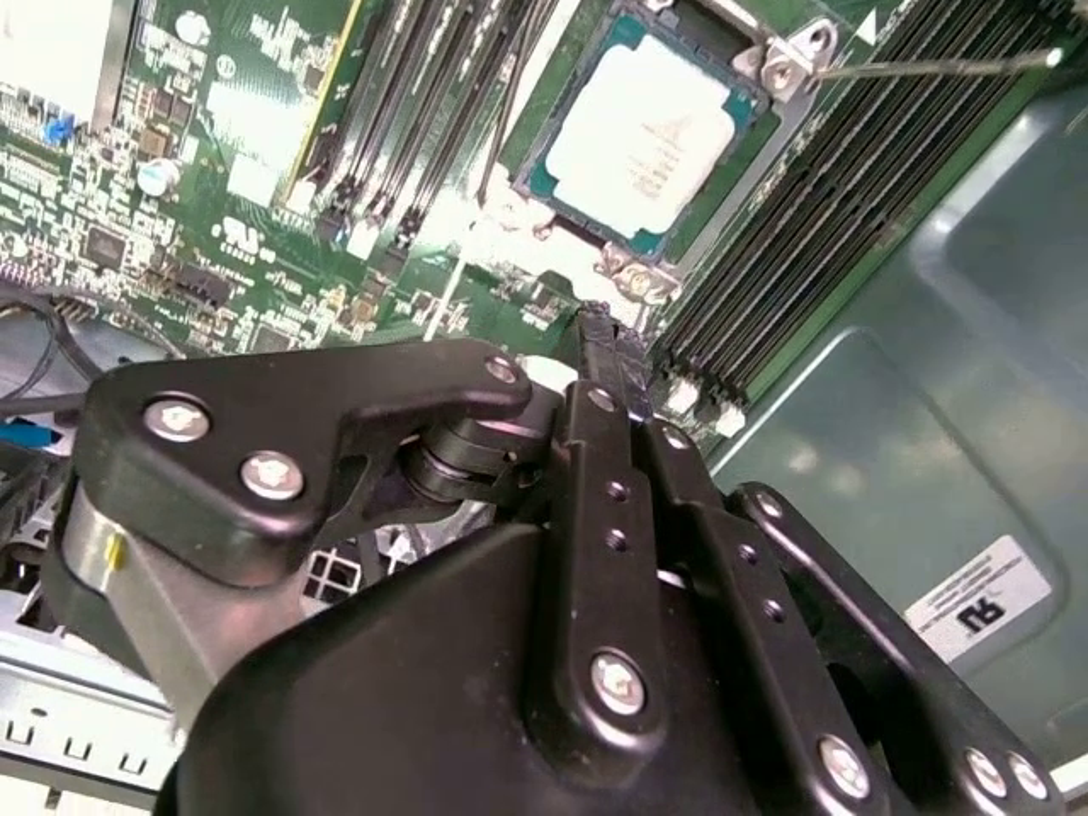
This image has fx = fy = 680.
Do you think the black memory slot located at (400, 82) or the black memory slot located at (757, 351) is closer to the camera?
The black memory slot located at (400, 82)

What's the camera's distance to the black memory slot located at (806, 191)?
About 20.3 centimetres

